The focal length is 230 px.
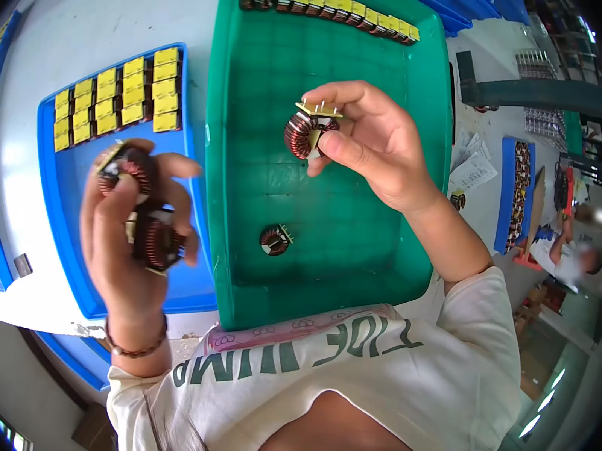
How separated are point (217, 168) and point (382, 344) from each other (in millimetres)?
227

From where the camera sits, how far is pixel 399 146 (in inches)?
5.87

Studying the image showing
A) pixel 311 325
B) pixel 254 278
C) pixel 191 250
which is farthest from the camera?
pixel 254 278

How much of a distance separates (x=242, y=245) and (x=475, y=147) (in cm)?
46.9

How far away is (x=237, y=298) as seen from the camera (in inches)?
10.86

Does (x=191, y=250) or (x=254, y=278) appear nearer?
(x=191, y=250)

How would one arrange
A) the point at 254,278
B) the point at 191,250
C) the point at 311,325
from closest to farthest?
the point at 191,250 → the point at 311,325 → the point at 254,278

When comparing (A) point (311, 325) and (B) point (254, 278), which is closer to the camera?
(A) point (311, 325)

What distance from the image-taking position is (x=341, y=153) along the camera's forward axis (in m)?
0.140

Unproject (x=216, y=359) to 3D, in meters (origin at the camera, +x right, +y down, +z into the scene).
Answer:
(-0.071, 0.114, 0.165)

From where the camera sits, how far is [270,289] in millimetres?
308

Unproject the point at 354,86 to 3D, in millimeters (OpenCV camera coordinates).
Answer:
(36, -92, 132)

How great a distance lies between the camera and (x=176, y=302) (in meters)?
0.255

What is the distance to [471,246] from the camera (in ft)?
0.691

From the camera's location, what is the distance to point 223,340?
0.677ft

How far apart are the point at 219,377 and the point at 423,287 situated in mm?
288

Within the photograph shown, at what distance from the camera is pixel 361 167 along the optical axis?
0.467ft

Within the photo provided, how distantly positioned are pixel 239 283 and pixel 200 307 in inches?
2.49

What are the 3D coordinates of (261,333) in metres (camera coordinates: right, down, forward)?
(-0.040, 0.109, 0.215)

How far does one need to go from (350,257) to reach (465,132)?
0.337m

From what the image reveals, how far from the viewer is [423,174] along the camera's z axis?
15.7 centimetres

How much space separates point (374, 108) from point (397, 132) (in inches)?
0.93
